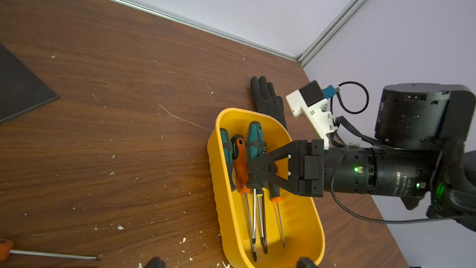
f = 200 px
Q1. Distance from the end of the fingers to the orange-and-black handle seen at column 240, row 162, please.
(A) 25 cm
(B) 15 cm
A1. (A) 25 cm

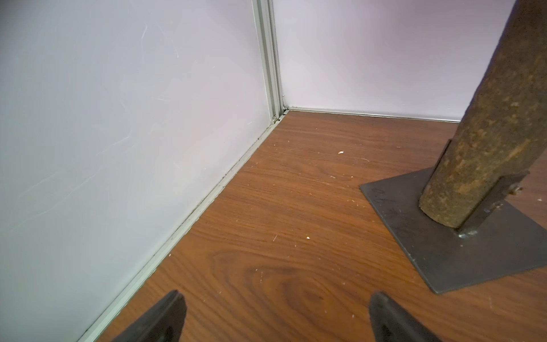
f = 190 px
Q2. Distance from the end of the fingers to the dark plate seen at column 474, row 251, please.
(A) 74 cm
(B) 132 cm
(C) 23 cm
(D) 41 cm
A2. (C) 23 cm

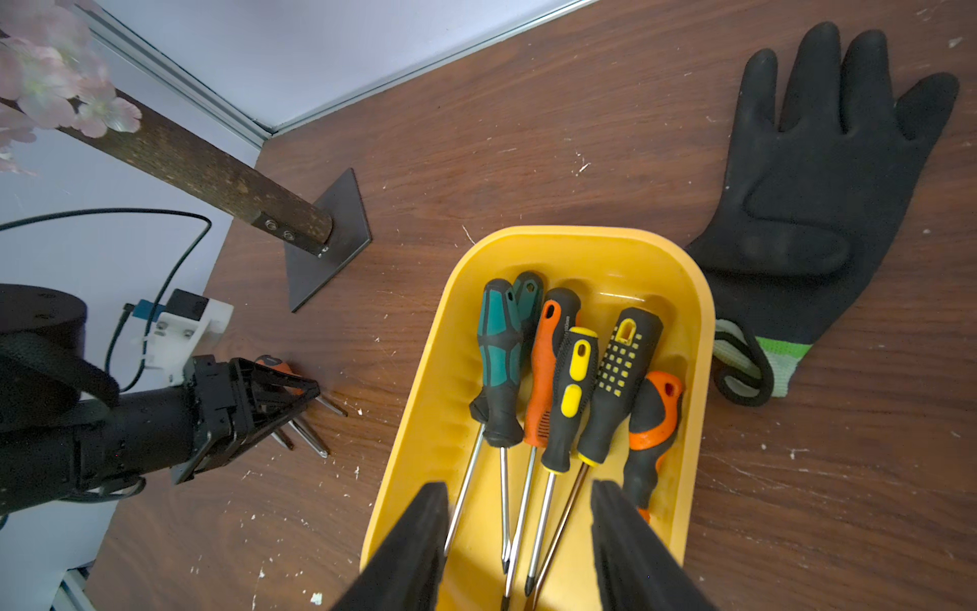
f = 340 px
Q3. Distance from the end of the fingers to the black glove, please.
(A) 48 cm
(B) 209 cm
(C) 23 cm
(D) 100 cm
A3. (C) 23 cm

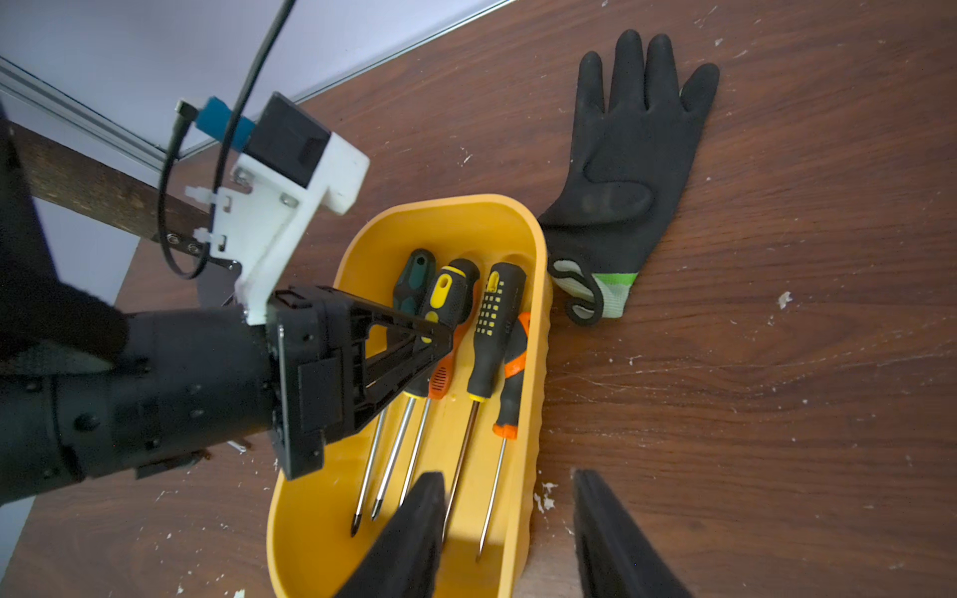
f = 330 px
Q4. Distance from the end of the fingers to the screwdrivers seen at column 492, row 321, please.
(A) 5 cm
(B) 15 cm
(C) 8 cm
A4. (B) 15 cm

